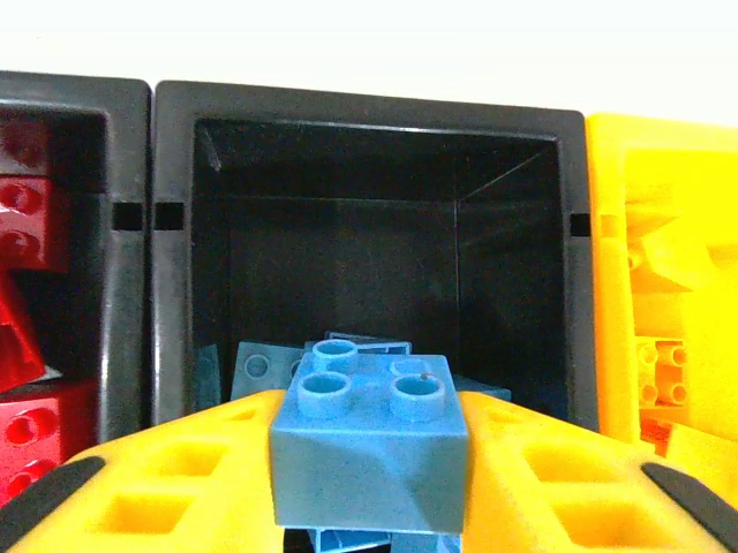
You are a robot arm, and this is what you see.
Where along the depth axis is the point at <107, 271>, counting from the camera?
10.4 cm
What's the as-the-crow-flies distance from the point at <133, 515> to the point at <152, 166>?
8.0 cm
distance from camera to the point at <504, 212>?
15.7 cm
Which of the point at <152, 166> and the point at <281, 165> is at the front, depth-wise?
the point at <152, 166>
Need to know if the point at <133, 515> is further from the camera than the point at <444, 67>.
no
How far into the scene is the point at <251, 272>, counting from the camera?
18.2 cm
